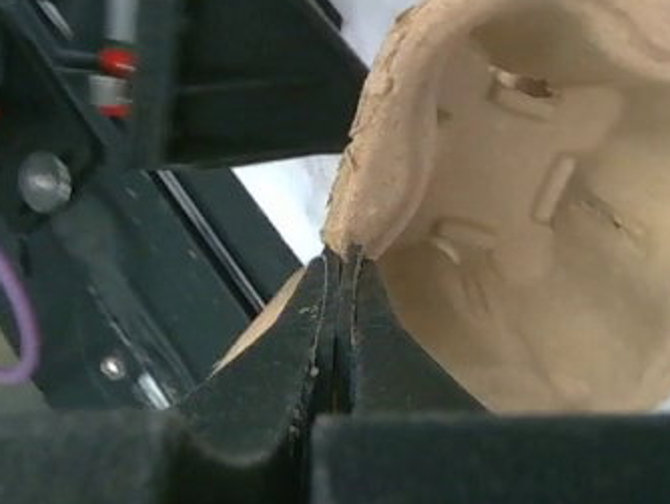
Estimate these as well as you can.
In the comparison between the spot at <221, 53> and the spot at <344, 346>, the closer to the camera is the spot at <344, 346>.
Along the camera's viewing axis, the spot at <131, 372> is 400 mm out.
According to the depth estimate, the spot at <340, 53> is 219 mm from the camera.
